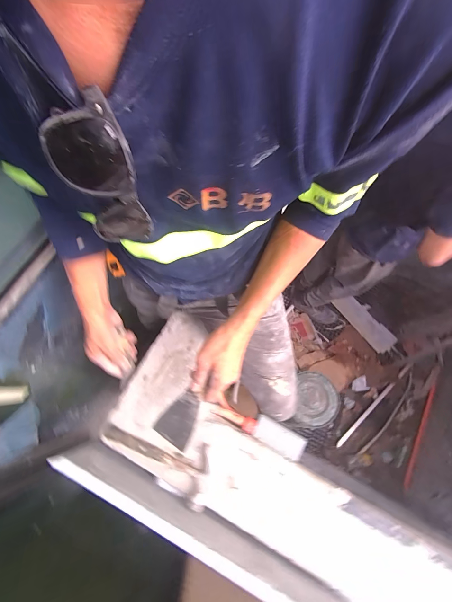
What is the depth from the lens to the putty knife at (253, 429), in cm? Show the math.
Edges: (207, 405), (303, 453)
True size across the view ≈ 25.3 cm
Size in pixels = √((303 − 207)² + (453 − 405)²) = 107 px
Focal length ≈ 270 px
Distance from the camera = focal length × true size / size in pixels = 270 × 25.3 / 107 = 63.8 cm
